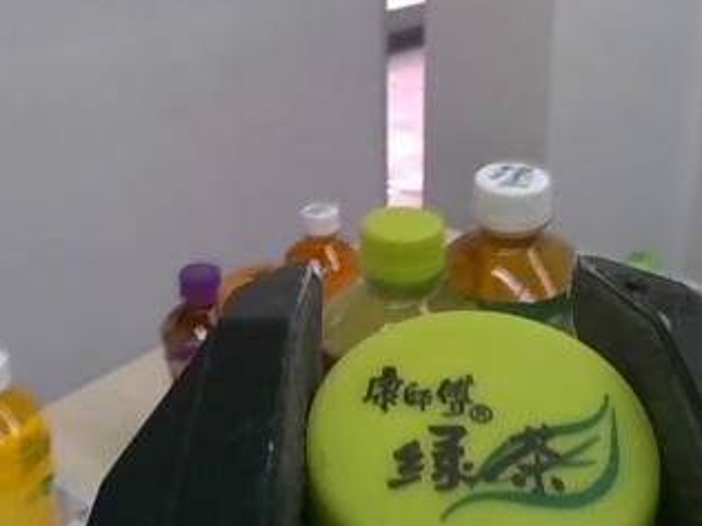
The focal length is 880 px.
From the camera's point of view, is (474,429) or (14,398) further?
(14,398)

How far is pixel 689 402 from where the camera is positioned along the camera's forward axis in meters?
0.069

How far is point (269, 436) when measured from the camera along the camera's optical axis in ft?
0.217

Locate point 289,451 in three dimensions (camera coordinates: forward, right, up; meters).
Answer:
(0.070, -0.005, -0.015)

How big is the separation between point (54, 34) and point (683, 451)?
82.6 cm

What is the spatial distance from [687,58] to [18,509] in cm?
83.6

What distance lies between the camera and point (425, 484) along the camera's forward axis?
70 millimetres

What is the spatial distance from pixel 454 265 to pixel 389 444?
0.904ft

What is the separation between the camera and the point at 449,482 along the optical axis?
7.0 centimetres

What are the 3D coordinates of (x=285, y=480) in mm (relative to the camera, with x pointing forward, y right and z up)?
(66, -5, -16)

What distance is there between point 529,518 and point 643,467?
0.037 ft

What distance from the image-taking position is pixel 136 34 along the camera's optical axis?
864 millimetres

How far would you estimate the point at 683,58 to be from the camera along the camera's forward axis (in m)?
0.986

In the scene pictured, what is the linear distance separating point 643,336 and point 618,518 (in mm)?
18

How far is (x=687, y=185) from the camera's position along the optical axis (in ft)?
3.462

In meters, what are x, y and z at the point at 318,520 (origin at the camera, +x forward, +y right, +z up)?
(0.072, -0.003, -0.021)

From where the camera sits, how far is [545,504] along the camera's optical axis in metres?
0.069

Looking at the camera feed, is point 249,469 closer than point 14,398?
Yes

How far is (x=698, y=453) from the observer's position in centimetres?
6.6
